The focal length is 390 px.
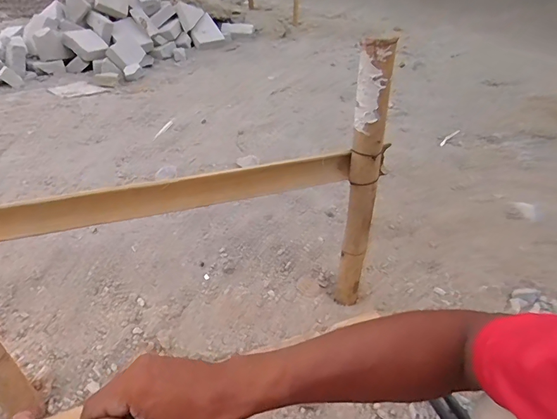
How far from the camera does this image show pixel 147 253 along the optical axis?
0.933 m

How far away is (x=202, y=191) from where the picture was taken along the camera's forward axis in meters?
0.617

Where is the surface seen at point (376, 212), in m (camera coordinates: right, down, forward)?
(0.272, 0.004, 1.126)

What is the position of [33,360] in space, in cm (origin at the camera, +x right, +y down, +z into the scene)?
(-45.5, 28.0, 70.6)

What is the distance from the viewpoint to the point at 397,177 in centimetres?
124.3

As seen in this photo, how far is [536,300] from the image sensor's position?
917mm

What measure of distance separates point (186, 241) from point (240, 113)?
91.7 cm

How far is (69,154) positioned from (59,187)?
0.273 metres

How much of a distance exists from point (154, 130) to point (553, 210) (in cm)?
140.7

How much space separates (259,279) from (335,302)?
0.173 m

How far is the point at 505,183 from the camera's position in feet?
4.057

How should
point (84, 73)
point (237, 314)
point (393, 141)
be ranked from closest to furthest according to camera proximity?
point (237, 314), point (393, 141), point (84, 73)

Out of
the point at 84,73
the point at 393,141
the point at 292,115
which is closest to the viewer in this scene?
the point at 393,141

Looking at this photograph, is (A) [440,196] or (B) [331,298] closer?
(B) [331,298]

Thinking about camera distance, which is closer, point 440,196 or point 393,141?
point 440,196

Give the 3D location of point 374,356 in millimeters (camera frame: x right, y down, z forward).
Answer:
(83, 128, 361)

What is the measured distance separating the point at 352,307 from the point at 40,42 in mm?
2582

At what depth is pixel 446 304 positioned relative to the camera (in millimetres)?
906

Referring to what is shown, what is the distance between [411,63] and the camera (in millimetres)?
2306

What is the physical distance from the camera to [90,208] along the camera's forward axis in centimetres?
56.7

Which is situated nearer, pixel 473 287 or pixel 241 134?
pixel 473 287

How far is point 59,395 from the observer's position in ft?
2.157

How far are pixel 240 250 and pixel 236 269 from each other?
0.071 metres
